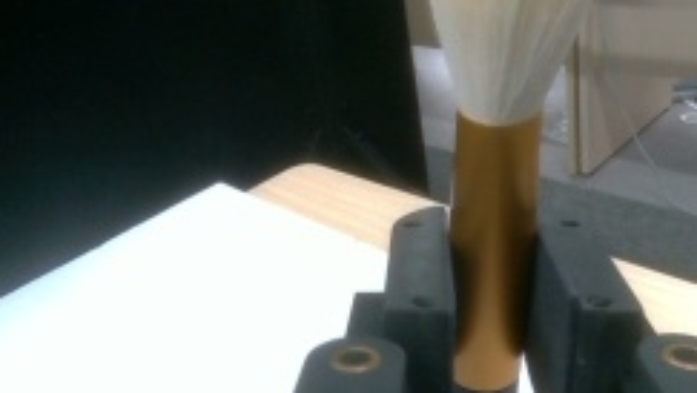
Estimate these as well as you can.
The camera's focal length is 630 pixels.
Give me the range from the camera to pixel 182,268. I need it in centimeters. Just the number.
49.8
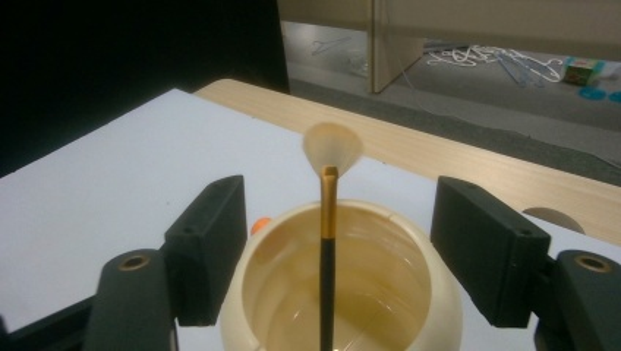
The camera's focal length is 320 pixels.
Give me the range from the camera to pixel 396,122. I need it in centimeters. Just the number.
159.6
